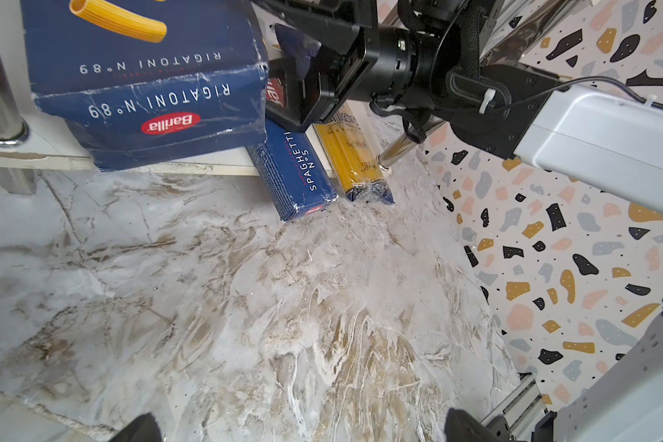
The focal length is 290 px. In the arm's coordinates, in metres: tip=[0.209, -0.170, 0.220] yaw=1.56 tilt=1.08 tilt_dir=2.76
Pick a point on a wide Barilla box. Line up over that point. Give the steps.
Wide Barilla box: pixel (148, 71)
Going straight down, the gripper lands at: (168, 429)
Offset right in the image: about -0.081 m
Offset up in the image: about 0.177 m
Image right, in the arm's axes = (cos(yaw), sin(yaw)) = (cos(1.56), sin(1.56)) = (0.011, 1.000)
Image up, in the arm's axes = (-sin(yaw), cos(yaw)) = (-1.000, 0.011)
Move = offset right * image right + offset up * image up = -0.081 * (0.011, 1.000) + 0.177 * (-1.000, 0.011) = (-0.178, -0.079) m
Target = tip + move = (0.209, -0.170) + (-0.178, -0.079) = (0.031, -0.249) m
Distance to move = sqrt((-0.178)^2 + (-0.079)^2) = 0.195 m
Lined up already (within 0.02 m)? 0.195 >= 0.02, so no
